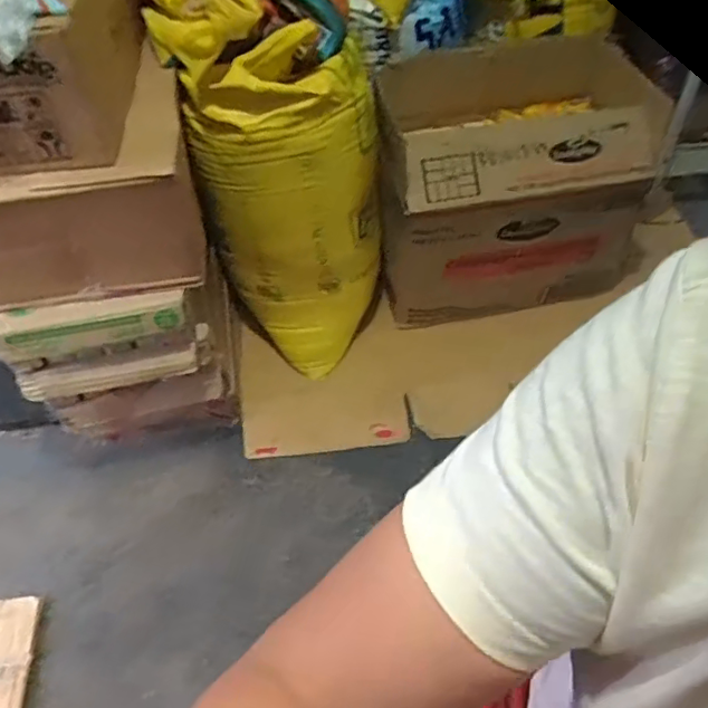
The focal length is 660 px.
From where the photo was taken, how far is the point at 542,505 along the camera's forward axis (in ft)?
0.687

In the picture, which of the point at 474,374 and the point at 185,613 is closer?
the point at 185,613

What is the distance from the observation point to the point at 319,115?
0.820m

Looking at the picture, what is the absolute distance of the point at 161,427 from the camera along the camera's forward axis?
101.6 centimetres

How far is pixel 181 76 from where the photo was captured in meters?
0.804

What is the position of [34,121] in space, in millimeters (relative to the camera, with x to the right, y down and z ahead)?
(-311, -226, 637)

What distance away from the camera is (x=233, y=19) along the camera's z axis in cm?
75.6

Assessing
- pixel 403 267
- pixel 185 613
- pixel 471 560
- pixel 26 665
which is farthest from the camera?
pixel 403 267

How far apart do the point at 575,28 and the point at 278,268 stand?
615mm

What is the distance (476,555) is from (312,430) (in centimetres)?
91.7

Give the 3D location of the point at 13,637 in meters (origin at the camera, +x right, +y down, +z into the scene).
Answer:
(-0.444, 0.370, 0.856)

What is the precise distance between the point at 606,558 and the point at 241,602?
809 mm

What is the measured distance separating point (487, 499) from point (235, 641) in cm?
78.6

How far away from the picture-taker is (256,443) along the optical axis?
1112mm

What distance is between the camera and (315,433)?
1123mm

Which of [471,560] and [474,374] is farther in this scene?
[474,374]

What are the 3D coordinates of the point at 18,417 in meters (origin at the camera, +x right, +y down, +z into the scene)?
(-0.544, 0.102, 1.061)

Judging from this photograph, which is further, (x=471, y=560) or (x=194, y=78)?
(x=194, y=78)

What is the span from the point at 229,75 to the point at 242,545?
2.055 ft

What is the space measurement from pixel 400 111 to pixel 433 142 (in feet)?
0.337

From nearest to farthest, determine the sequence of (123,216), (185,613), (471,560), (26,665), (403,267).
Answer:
(471,560) → (123,216) → (26,665) → (185,613) → (403,267)

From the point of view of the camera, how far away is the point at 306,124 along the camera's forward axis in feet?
2.675

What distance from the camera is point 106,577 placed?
91.0 cm
